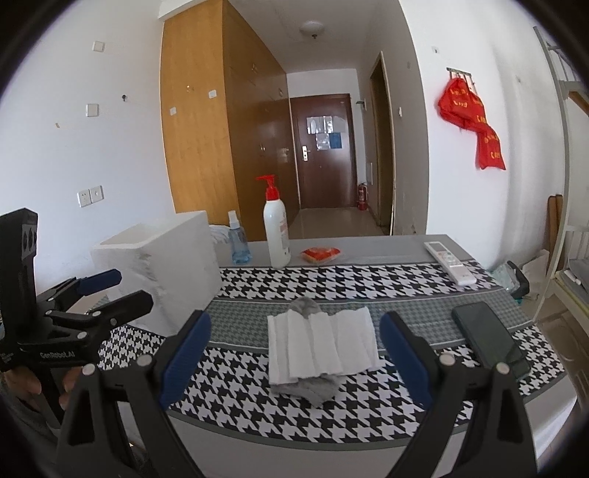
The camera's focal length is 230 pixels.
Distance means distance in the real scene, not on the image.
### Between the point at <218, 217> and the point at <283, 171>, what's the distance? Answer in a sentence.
Measured in 3D, the distance from the point at <218, 217> to the point at <283, 171> is 154.5 cm.

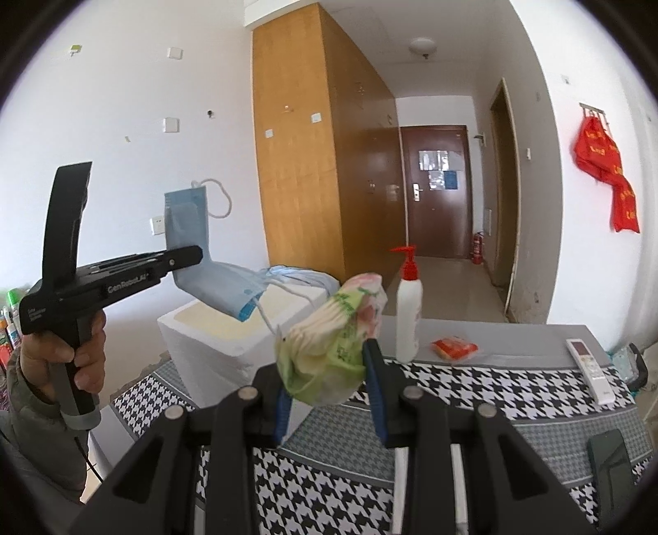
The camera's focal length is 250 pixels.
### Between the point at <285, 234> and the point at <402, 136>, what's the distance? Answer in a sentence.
Measured in 3D, the distance from the point at <285, 234> to the point at <402, 136> is 281.9 cm.

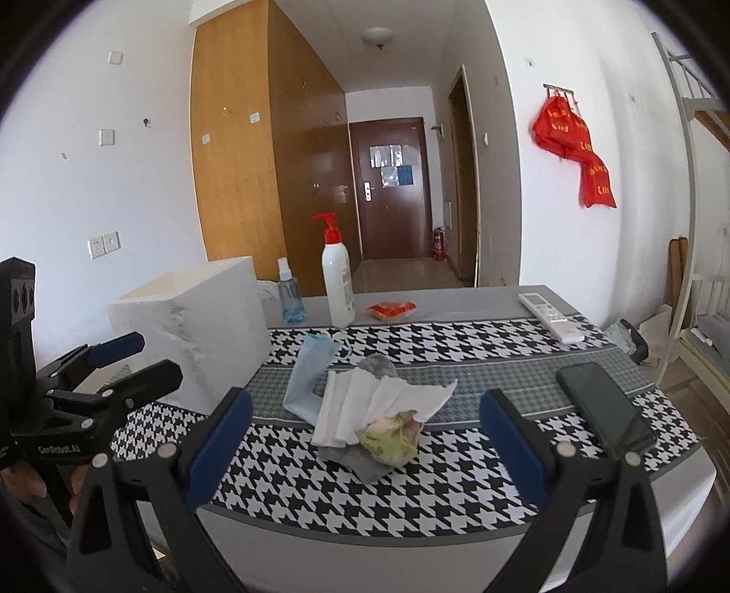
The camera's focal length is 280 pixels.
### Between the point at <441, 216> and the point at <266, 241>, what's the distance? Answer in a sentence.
Measured in 3D, the distance from the point at <441, 216> to the point at <266, 241> is 287.6 cm.

